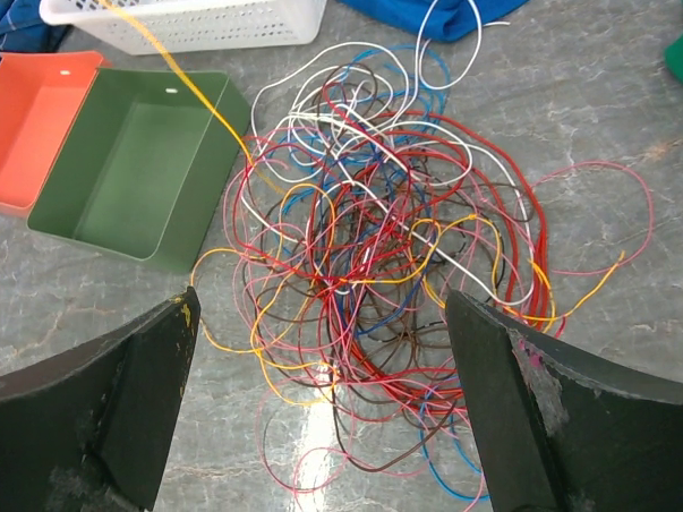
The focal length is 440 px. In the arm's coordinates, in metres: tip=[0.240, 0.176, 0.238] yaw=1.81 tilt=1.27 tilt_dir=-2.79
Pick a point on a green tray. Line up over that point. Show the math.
Green tray: pixel (137, 180)
Going straight down, the gripper lands at: (418, 368)
Gap right in the image ≈ -0.301 m
Gap up in the image ≈ 0.221 m
Image right, in the arm's axes = (cos(yaw), sin(yaw)) = (cos(1.81), sin(1.81)) = (-0.237, 0.972)
Image up, in the arm's axes = (-sin(yaw), cos(yaw)) = (-0.972, -0.237)
Move = gap right × image right + gap up × image up = -0.301 × (-0.237, 0.972) + 0.221 × (-0.972, -0.237) = (-0.143, -0.345) m
Target = tip + move = (0.240, 0.176) + (-0.143, -0.345) = (0.097, -0.169) m
Distance to move = √((-0.143)² + (-0.345)²) = 0.373 m
Lined up to begin with (within 0.02 m)? 0.373 ≥ 0.02, so no
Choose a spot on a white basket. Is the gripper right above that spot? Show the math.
White basket: pixel (195, 8)
Going straight down, the gripper lands at: (418, 368)
Gap right in the image ≈ -0.165 m
Gap up in the image ≈ 0.324 m
Image right, in the arm's axes = (cos(yaw), sin(yaw)) = (cos(1.81), sin(1.81)) = (-0.237, 0.972)
Image up, in the arm's axes = (-sin(yaw), cos(yaw)) = (-0.972, -0.237)
Move = gap right × image right + gap up × image up = -0.165 × (-0.237, 0.972) + 0.324 × (-0.972, -0.237) = (-0.276, -0.237) m
Target = tip + move = (0.240, 0.176) + (-0.276, -0.237) = (-0.036, -0.061) m
Distance to move = √((-0.276)² + (-0.237)²) = 0.364 m
Lined up (within 0.02 m)? 0.364 ≥ 0.02, so no
